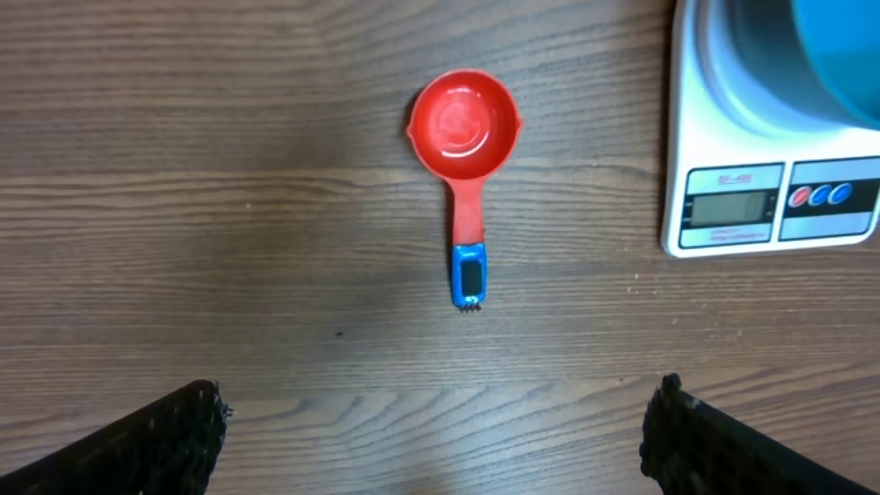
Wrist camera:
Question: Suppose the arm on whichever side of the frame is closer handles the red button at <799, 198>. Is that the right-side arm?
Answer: yes

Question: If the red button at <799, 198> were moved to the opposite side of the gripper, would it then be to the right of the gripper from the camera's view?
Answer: no

